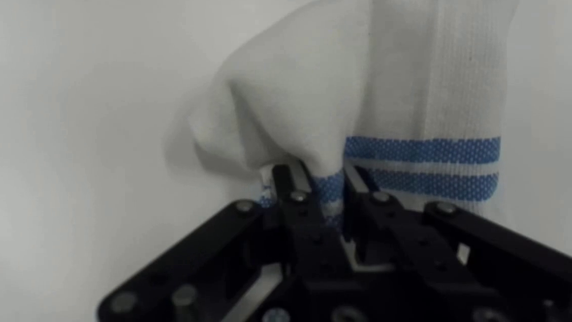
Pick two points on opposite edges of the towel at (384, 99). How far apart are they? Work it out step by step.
Real size ~ 12.2 cm
Endpoints: (194, 111), (505, 93)
Size in the image = sqrt((505 - 194)**2 + (111 - 93)**2) = 312 px
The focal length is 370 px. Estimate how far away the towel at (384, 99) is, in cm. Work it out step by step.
Distance = focal length * real size / size in the image = 370 * 12.2 / 312 = 14.5 cm
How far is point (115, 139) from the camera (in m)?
0.186
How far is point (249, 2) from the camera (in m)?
0.189
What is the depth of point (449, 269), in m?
0.089
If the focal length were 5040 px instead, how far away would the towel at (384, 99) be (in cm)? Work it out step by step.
Distance = focal length * real size / size in the image = 5040 * 12.2 / 312 = 197.1 cm
